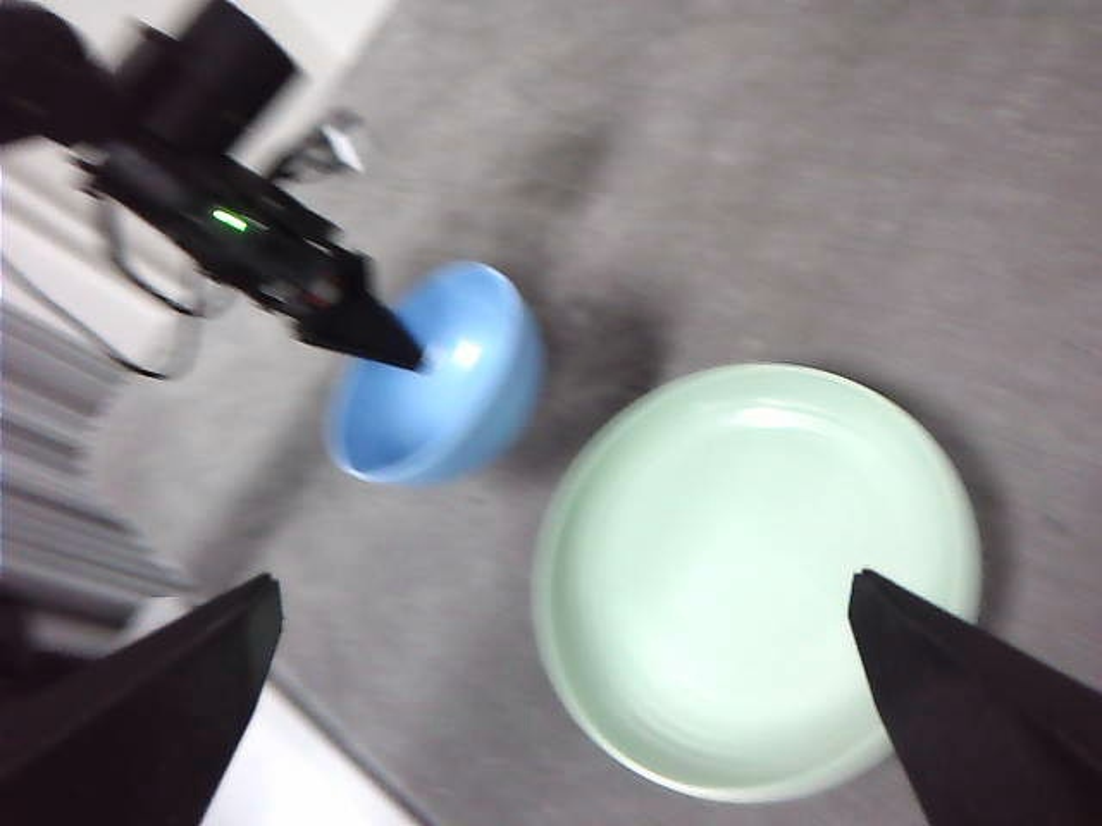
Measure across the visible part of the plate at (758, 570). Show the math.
Actual span ≈ 19.9 cm
Opposite edges: (629, 766), (871, 390)
Span in the image = √((871 − 629)² + (766 − 390)²) = 447 px
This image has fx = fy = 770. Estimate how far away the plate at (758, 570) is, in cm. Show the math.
Distance from the camera = focal length × actual span / span in the image = 770 × 19.9 / 447 = 34.3 cm
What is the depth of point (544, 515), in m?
0.447
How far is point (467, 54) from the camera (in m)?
0.719
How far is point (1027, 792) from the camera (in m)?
0.082
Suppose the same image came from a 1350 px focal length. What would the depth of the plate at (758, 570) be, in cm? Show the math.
Distance from the camera = focal length × actual span / span in the image = 1350 × 19.9 / 447 = 60.1 cm
